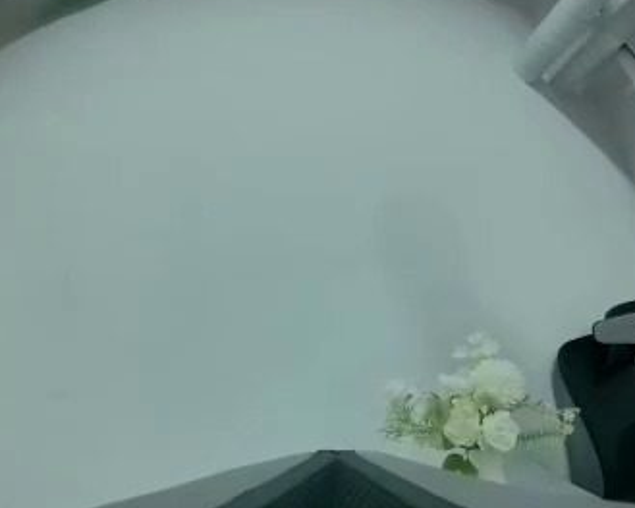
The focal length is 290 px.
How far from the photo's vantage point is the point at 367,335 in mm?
599

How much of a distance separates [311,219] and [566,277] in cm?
76.6

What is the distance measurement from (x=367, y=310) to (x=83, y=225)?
0.716 metres

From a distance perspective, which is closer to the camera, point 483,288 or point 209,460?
point 209,460

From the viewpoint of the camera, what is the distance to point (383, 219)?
0.694 metres

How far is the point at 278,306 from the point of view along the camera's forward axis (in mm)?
603

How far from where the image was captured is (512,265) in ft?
2.288

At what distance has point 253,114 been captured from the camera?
0.761 m

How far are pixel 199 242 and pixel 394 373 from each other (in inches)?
20.42

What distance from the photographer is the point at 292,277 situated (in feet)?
2.055

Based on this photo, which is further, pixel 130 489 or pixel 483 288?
pixel 483 288

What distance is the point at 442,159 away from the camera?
2.550 ft

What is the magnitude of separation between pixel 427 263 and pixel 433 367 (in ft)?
0.804

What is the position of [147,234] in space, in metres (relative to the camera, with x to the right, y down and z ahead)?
(-0.390, -0.055, 0.629)

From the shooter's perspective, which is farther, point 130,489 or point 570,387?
point 570,387

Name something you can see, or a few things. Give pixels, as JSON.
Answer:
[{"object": "flowers", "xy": [477, 418]}]

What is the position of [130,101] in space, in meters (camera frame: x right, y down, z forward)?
(-0.541, -0.465, 0.755)

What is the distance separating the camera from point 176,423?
0.500 metres
